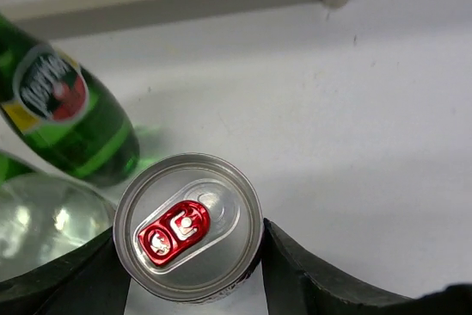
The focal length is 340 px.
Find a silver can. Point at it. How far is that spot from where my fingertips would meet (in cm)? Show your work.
Where the fingertips would meet: pixel (197, 229), depth ≈ 14.9 cm
Silver can: pixel (189, 219), depth ≈ 11.3 cm
Ahead = object depth - fingertip depth = 11.3 - 14.9 = -3.6 cm
Right of the fingertips ≈ -0.1 cm
Down from the fingertips ≈ -0.8 cm
Distance = sqrt(ahead^2 + right^2 + down^2) = sqrt((-3.6)^2 + (-0.1)^2 + (-0.8)^2) = 3.7 cm
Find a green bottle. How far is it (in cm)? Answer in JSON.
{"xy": [58, 107], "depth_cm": 19.0}
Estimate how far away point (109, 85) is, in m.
0.324
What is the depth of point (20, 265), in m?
0.147
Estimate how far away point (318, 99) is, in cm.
29.1
